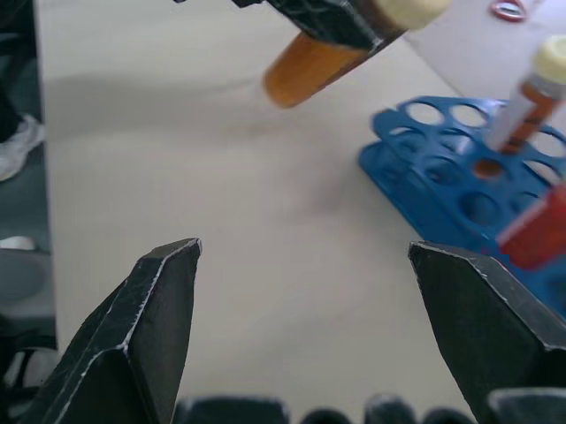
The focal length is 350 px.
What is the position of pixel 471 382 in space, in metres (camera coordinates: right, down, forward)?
(0.041, 0.036, 0.073)

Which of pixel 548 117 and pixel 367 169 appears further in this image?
pixel 367 169

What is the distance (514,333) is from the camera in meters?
0.062

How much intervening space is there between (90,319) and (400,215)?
25.2 centimetres

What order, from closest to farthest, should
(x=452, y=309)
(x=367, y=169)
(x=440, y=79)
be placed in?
1. (x=452, y=309)
2. (x=367, y=169)
3. (x=440, y=79)

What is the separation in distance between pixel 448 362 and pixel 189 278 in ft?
0.214

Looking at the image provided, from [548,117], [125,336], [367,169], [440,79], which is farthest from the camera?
[440,79]

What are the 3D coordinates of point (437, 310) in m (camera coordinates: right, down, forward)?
(0.040, 0.025, 0.087)

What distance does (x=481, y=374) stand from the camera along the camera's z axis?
0.070m

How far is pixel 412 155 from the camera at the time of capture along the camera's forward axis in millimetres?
257

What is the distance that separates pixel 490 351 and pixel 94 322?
74mm

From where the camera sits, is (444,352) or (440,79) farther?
(440,79)

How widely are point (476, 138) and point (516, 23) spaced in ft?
1.092

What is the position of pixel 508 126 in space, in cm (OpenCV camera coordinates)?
(16.2, -6.0, 24.5)

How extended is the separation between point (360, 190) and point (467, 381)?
0.722ft

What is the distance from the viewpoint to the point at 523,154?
25.9cm

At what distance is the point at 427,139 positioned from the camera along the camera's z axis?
0.873ft

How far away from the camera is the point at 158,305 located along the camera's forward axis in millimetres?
68

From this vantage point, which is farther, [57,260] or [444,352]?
[57,260]

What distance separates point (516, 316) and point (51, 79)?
0.399m

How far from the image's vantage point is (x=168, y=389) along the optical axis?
2.70 inches

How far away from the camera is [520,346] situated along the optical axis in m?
0.060

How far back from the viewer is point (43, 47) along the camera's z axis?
35.5 cm
